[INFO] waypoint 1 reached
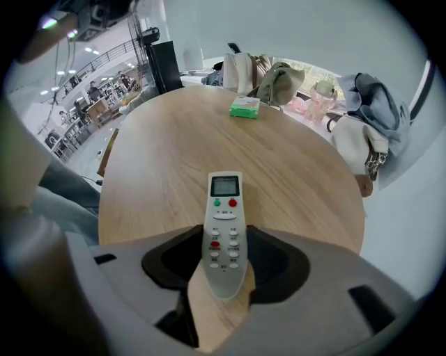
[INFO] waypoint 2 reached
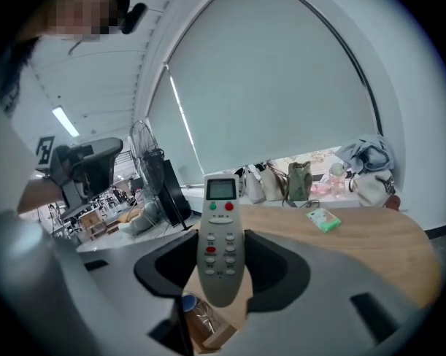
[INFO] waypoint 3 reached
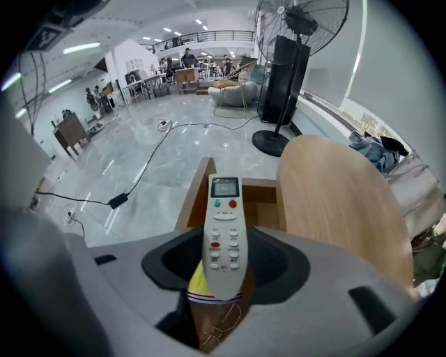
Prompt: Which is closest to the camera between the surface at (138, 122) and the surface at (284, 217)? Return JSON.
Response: {"answer": "surface at (284, 217)"}

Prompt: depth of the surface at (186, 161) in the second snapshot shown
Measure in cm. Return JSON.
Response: {"answer_cm": 174.9}

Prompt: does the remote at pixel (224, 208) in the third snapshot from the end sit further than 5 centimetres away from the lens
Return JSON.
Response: {"answer": true}

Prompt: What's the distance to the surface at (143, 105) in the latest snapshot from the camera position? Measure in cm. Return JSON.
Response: {"answer_cm": 227.7}

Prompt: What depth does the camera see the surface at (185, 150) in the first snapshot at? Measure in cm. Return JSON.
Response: {"answer_cm": 19.2}

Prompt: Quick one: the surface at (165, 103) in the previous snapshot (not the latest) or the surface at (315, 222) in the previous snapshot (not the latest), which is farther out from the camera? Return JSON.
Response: {"answer": "surface at (165, 103) in the previous snapshot (not the latest)"}

